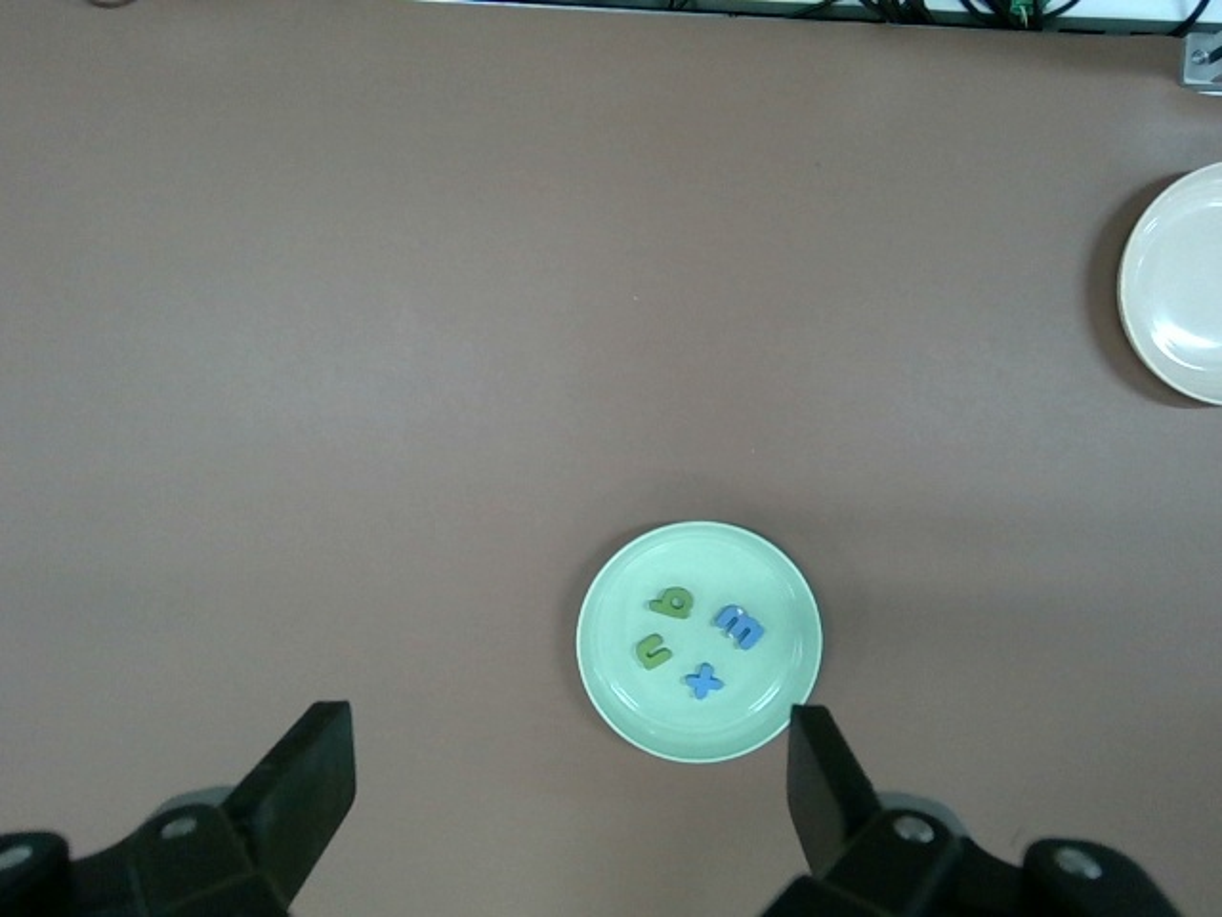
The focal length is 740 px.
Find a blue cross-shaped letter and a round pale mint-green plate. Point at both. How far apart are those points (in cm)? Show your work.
Blue cross-shaped letter: pixel (701, 682), depth ≈ 62.1 cm
Round pale mint-green plate: pixel (718, 562), depth ≈ 62.3 cm
Difference in the image plane ≈ 10.2 cm
Depth difference = 62.3 - 62.1 = 0.2 cm
Distance = sqrt(difference in the image plane^2 + depth difference^2) = sqrt(10.2^2 + 0.2^2) = 10.2 cm
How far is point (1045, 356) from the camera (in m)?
0.628
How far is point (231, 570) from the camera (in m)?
0.624
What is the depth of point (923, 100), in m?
0.620
